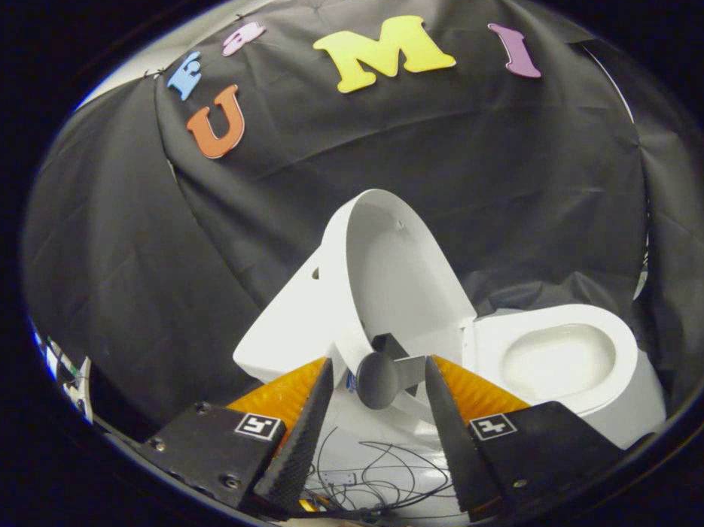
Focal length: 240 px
Q: closer one? the seat located at <558, 322> / point <460, 179>
A: seat located at <558, 322>
Q: Tell me the distance from the viewpoint to the oval bowl located at <558, 361>. Measure in m. Number only.
A: 0.33
Q: I'm trying to tell which is farther from the camera, point <225, 203> or point <403, 137>.
A: point <225, 203>
Q: What's the depth of point <292, 177> in this frame, in m? Number only.
A: 0.81
Q: Which object has the greater depth, point <351, 155> or point <211, 361>?
A: point <211, 361>
Q: Under 0.4 m from the camera, point <525, 198>?
A: no
Q: Distance between point <351, 155> and the oval bowl located at <558, 361> please
Measure in m. Number only.
A: 0.88
